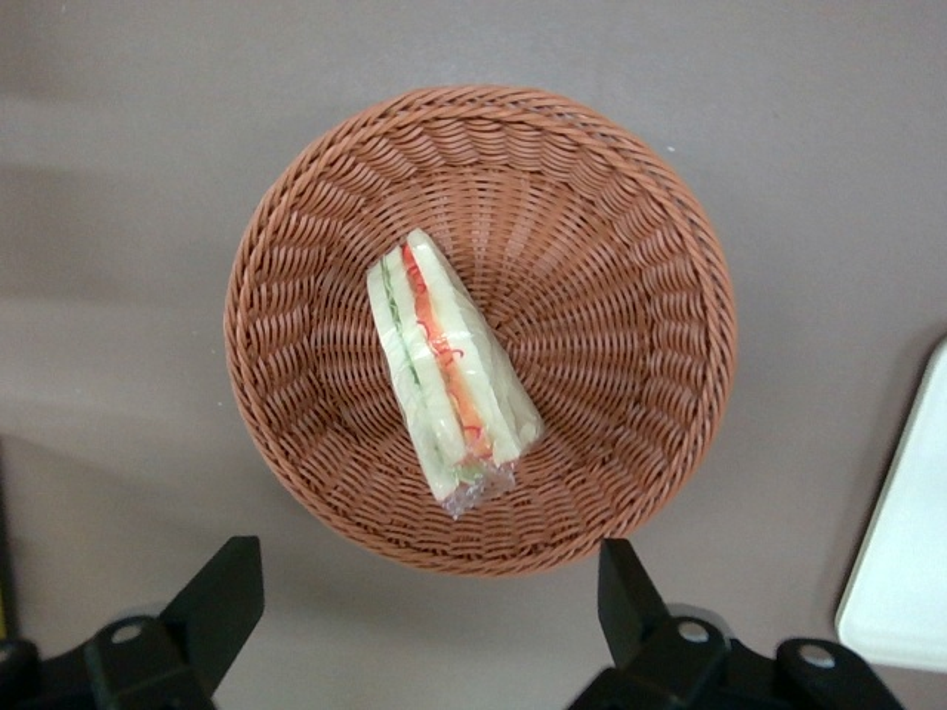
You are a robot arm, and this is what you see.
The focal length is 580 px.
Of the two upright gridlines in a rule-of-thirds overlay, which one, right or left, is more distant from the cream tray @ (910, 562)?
left
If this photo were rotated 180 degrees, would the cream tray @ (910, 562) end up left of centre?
yes
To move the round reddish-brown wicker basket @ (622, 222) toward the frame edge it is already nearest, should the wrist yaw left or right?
left
